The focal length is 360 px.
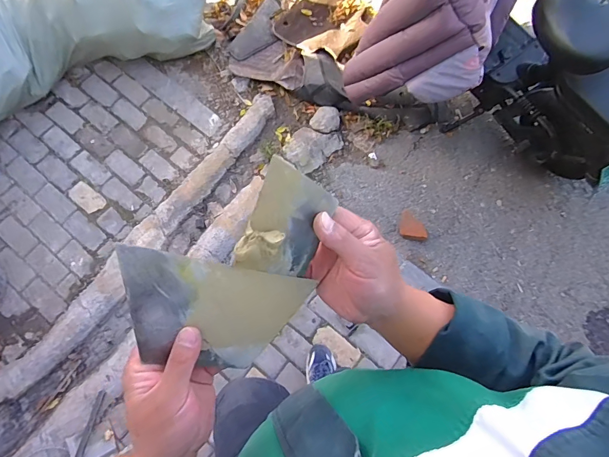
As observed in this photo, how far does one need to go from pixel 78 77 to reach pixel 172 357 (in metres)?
1.957

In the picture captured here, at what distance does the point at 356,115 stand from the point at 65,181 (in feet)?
4.370

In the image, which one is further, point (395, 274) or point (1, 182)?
point (1, 182)

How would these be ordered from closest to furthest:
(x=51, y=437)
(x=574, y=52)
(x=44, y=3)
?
(x=574, y=52)
(x=51, y=437)
(x=44, y=3)

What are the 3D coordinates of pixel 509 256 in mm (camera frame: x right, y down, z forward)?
(859, 120, 1528)

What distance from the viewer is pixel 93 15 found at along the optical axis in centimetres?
150.6

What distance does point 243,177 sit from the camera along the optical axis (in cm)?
163.7

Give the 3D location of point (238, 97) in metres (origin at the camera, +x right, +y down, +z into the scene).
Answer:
(-0.317, -0.629, 1.745)

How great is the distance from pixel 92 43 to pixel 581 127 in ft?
6.297

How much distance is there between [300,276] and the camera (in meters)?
0.353

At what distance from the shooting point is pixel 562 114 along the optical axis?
4.122ft

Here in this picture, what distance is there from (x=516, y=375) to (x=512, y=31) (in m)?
1.515

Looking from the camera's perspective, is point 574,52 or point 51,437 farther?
point 51,437

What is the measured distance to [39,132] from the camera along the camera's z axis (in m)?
1.668

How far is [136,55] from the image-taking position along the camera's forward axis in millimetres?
1685

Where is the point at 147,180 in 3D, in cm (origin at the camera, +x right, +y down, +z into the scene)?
(-69.1, -21.1, 160.2)

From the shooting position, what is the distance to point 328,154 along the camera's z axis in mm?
1657

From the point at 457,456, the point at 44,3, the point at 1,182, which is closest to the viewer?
the point at 457,456

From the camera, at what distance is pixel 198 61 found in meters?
1.798

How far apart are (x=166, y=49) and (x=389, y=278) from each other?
1770 millimetres

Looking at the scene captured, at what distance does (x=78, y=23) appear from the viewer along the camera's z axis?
150.8 cm

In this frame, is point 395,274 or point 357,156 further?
point 357,156

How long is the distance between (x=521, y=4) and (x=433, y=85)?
1.560 meters
